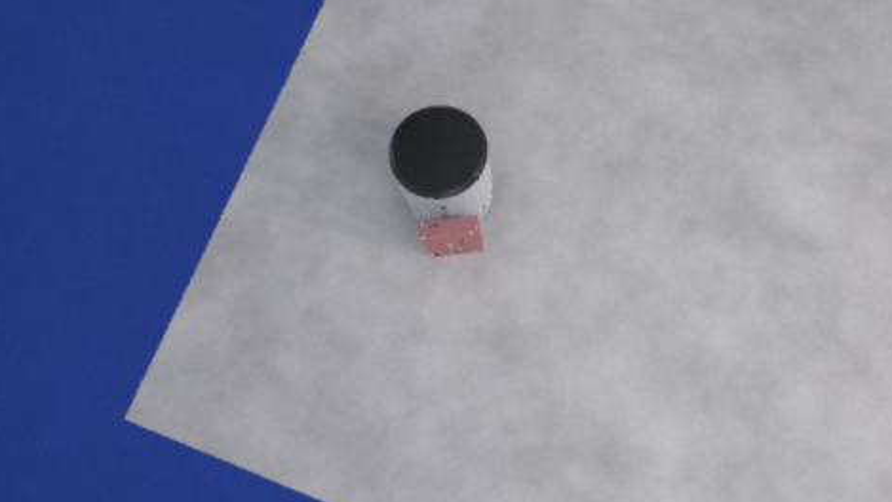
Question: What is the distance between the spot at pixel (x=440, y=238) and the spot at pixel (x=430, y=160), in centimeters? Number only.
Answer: 7

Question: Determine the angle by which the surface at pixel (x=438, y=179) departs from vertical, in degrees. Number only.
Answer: 90

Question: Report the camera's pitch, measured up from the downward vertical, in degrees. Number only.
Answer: 14

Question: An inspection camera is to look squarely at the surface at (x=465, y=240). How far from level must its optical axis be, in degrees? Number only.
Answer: 1

